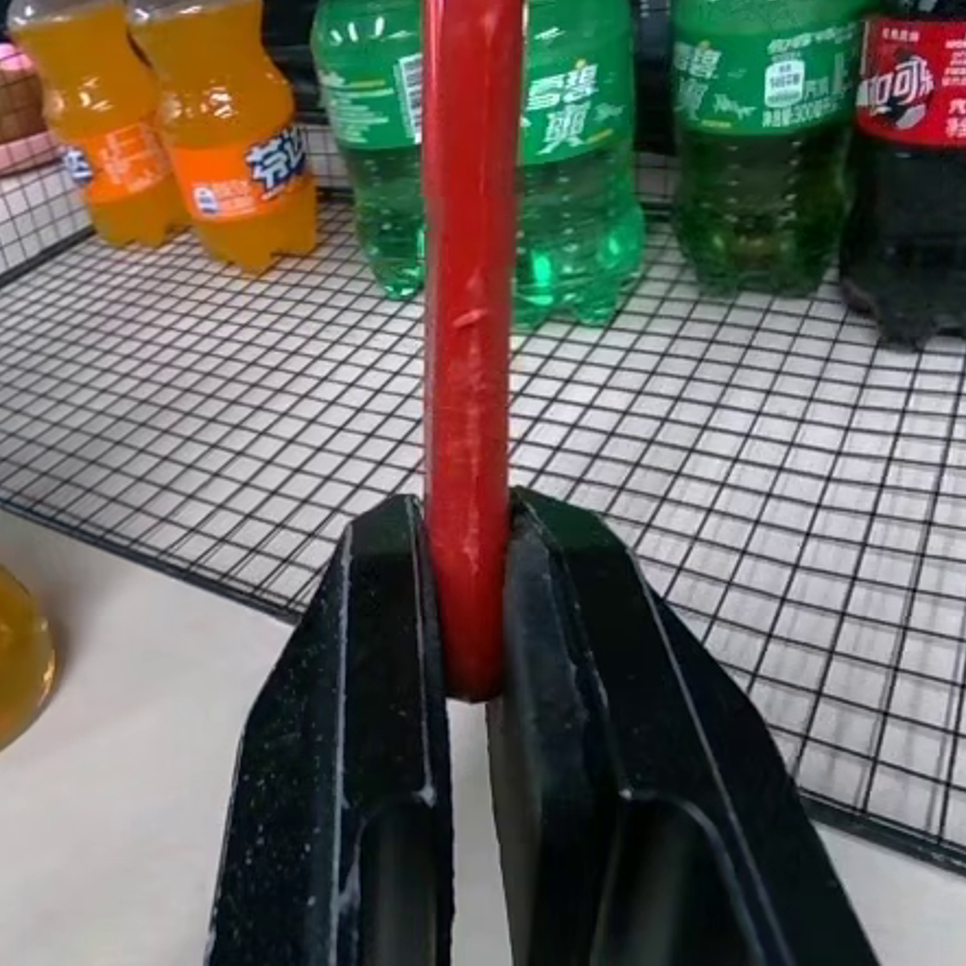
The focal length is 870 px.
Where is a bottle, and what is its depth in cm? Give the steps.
Location: (232, 136)
Opposite edges: (160, 107), (278, 72)
Span in the image = √((278 − 160)² + (107 − 72)²) = 123 px
Physical span ≈ 5.3 cm
Depth = focal length × physical span ÷ span in the image = 870 × 5.3 ÷ 123 = 37.5 cm
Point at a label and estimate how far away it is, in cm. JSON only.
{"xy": [960, 81], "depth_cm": 22.7}
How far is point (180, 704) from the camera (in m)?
0.217
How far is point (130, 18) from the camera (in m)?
0.363
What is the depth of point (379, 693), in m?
0.065
